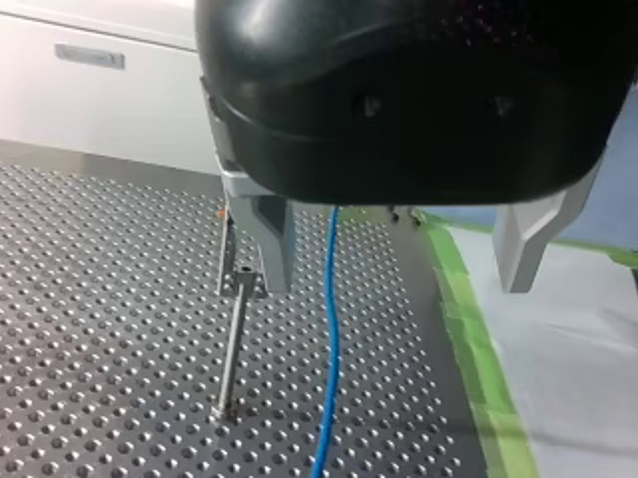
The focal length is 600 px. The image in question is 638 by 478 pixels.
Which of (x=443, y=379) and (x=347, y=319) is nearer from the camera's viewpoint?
(x=443, y=379)

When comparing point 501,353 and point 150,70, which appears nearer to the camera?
point 501,353

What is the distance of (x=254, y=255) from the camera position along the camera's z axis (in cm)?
62.8

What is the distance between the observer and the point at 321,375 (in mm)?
490

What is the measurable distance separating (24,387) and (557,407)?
1.395 feet

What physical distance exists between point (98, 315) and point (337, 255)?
0.261 metres

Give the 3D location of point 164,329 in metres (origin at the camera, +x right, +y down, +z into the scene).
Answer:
(-0.127, 0.075, 0.504)

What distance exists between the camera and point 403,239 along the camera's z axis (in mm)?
728

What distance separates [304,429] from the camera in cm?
43.7

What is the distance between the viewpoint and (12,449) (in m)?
0.381

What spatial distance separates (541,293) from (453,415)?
0.903ft

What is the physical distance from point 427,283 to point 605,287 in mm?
269

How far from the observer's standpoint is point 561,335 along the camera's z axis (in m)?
0.632

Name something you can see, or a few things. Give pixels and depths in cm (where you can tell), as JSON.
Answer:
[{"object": "thin post", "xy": [232, 345], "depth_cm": 40.6}, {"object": "cable", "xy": [331, 329]}]

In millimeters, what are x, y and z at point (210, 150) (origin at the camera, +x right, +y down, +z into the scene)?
(-218, -179, 1242)

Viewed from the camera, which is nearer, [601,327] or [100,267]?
[100,267]

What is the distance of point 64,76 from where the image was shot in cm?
115.4

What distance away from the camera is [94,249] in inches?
22.97
